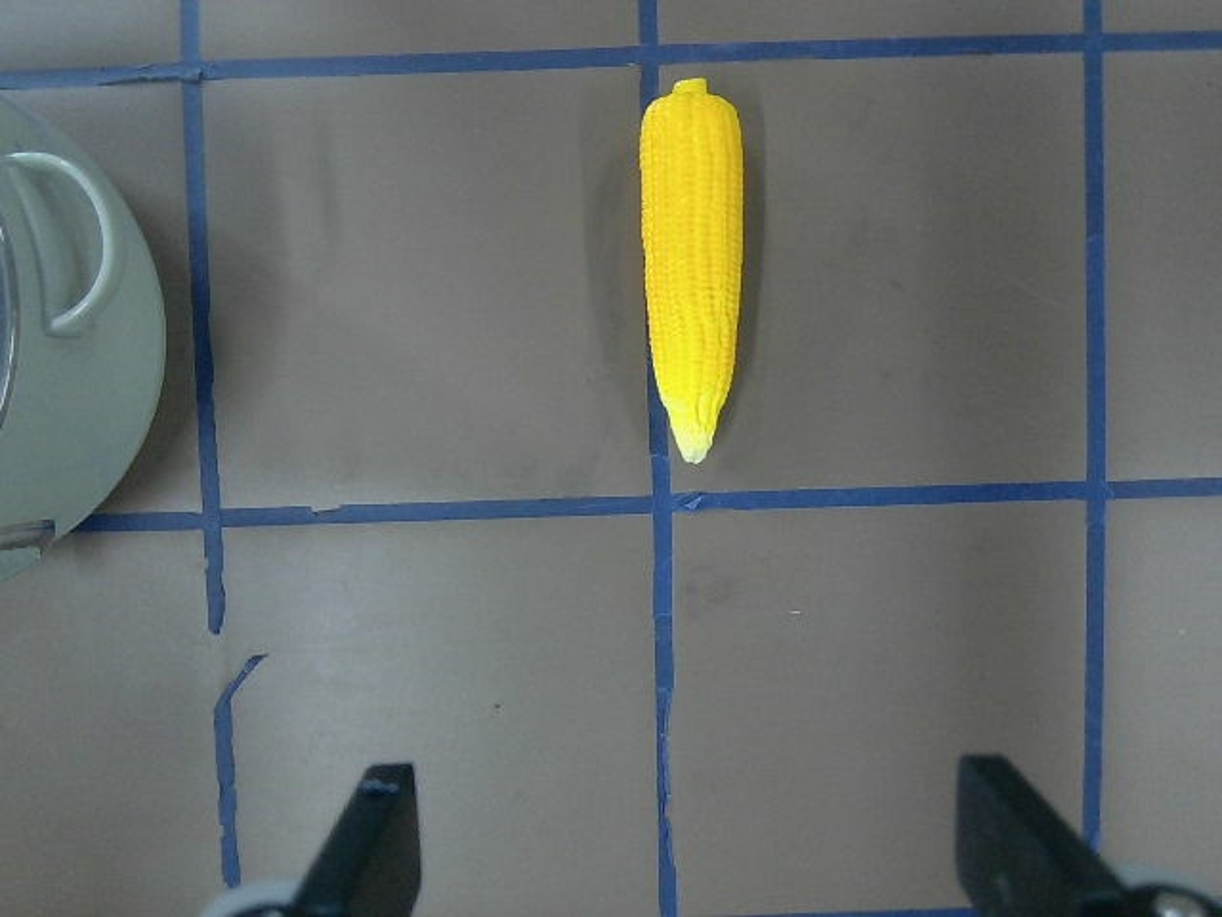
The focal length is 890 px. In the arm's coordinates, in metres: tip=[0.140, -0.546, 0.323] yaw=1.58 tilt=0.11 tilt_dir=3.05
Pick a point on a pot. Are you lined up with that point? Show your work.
Pot: pixel (86, 392)
Going straight down, the gripper lands at: (637, 569)
Error right in the image ~ -0.239 m
Error up in the image ~ 0.094 m
Image right, in the arm's axes = (cos(yaw), sin(yaw)) = (cos(1.58), sin(1.58)) = (-0.009, 1.000)
Image up, in the arm's axes = (-sin(yaw), cos(yaw)) = (-1.000, -0.009)
Move = error right * image right + error up * image up = -0.239 * (-0.009, 1.000) + 0.094 * (-1.000, -0.009) = (-0.092, -0.240) m
Goal = tip + move = (0.140, -0.546) + (-0.092, -0.240) = (0.048, -0.786) m
Distance to move = sqrt((-0.092)**2 + (-0.240)**2) = 0.257 m
Lined up (within 0.02 m)? 0.257 >= 0.02, so no
